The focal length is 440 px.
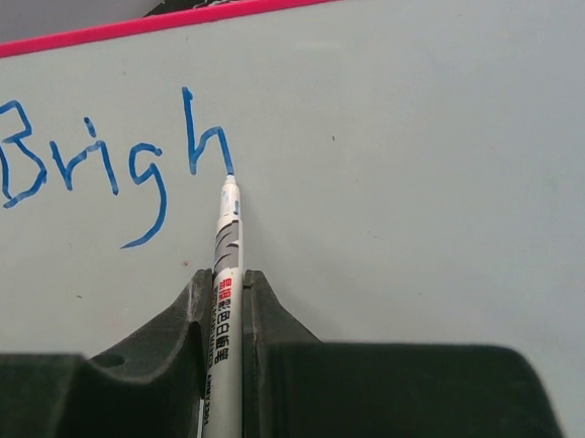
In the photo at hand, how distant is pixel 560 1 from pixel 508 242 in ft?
0.313

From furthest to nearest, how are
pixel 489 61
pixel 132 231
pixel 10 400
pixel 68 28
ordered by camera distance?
pixel 68 28 > pixel 132 231 > pixel 489 61 > pixel 10 400

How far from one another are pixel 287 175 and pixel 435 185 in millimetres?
64

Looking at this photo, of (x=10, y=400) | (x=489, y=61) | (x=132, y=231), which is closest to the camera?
(x=10, y=400)

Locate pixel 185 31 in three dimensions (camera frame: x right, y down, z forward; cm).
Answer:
(-4.4, -7.7, 17.7)

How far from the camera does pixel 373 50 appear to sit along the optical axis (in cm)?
17.9

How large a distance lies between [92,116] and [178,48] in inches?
1.93

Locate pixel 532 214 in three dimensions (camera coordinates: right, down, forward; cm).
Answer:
(10.2, -0.2, 19.5)

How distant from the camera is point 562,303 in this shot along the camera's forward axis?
0.210 m

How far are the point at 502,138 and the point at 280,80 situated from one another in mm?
94

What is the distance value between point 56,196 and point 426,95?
0.171 meters

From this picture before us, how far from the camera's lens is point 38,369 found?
0.031 metres

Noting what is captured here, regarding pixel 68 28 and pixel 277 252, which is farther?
pixel 68 28

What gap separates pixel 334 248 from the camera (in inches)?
8.04

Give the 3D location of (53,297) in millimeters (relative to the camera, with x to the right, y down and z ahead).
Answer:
(-124, 41, 215)

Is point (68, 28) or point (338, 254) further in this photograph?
point (68, 28)

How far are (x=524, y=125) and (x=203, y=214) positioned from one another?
140mm

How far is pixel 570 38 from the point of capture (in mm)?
176

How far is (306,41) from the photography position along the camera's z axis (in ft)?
0.584

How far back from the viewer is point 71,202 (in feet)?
0.653

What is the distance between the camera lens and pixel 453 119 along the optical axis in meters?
0.185

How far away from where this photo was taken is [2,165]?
0.636 feet
